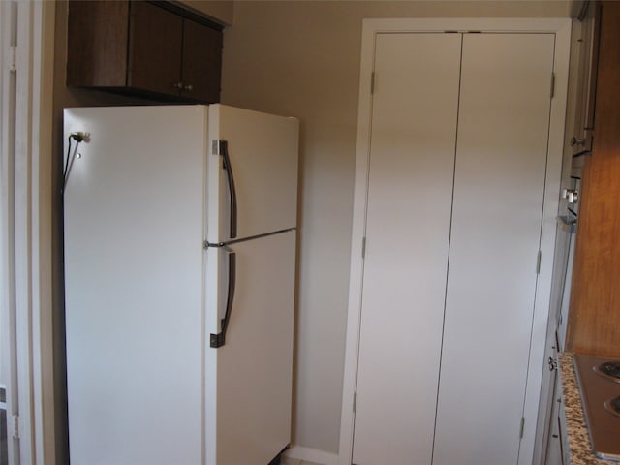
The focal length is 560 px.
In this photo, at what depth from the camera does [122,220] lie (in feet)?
7.01

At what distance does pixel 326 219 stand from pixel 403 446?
118 cm

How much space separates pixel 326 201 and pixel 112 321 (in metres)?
1.15

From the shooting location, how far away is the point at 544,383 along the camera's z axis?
239 cm

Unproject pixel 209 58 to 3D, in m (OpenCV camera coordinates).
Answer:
(-0.49, -0.85, 2.72)

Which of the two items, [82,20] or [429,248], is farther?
[429,248]

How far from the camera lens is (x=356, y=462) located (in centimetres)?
283

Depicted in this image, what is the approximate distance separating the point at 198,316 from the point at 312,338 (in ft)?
3.00

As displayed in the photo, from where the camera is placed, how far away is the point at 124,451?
2246 mm

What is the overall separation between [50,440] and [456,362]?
1.81m

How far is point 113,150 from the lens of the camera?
2.11 metres

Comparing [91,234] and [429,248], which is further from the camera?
[429,248]

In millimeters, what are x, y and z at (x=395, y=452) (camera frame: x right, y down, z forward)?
(427, 1096, 2771)

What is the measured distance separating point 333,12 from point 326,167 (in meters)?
0.74

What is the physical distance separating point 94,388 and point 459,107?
6.53 ft

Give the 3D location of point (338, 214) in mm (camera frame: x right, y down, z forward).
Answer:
(141, -88, 2750)

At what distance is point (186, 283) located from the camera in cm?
206

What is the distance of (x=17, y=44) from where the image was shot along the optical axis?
82.7 inches

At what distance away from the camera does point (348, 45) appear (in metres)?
2.66

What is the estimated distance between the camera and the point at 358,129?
266cm

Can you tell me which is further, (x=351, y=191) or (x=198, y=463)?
(x=351, y=191)
